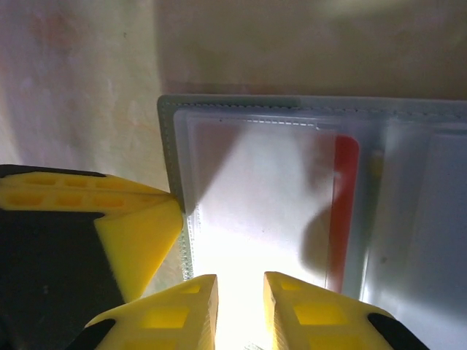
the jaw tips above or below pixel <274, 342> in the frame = above
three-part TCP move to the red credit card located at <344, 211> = 2.9 cm right; 3.0 cm up; 0.2 cm back
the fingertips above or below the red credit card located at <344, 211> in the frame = below
